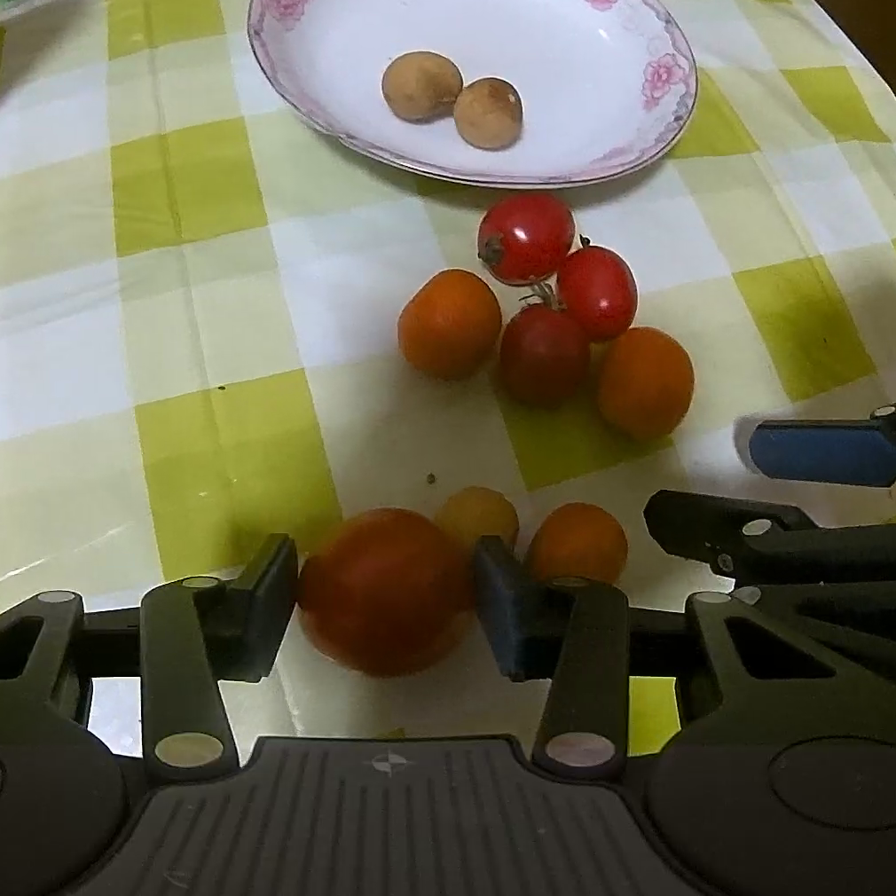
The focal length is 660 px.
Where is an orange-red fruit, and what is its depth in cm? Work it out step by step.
Location: (446, 332)
Endpoints: (412, 366), (490, 288)
Apparent size = √((490 − 412)² + (366 − 288)²) = 110 px
True size ≈ 3.3 cm
Distance = focal length × true size / apparent size = 660 × 3.3 / 110 = 19.8 cm
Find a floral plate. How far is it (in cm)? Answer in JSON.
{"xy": [515, 3], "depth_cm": 26.7}
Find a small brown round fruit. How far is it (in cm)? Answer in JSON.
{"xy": [422, 83], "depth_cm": 21.7}
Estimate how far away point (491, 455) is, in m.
0.200
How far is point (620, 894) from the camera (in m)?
0.040
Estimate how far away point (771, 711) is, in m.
0.060
